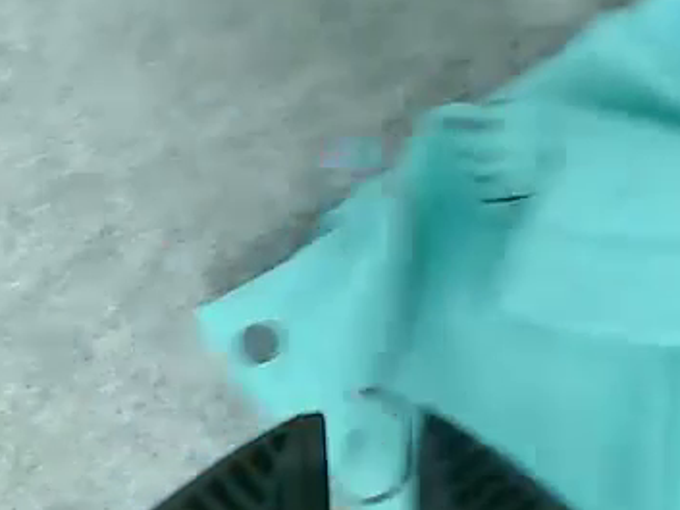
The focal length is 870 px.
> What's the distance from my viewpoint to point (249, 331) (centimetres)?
22.0
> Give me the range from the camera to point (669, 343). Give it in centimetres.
19.0
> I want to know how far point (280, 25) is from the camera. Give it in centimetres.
21.5
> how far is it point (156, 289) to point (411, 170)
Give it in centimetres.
7.3
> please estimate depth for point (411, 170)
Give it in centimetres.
20.2
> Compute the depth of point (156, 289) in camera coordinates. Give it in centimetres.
22.4
